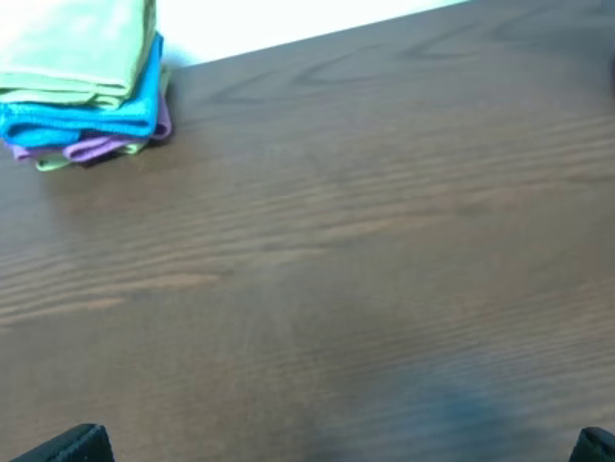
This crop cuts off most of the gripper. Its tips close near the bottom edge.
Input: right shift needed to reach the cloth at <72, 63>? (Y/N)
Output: N
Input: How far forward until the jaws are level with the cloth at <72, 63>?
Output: Close to 34.4 cm.
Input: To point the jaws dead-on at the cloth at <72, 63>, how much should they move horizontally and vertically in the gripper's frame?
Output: Move 20.5 cm left and 5.2 cm up.
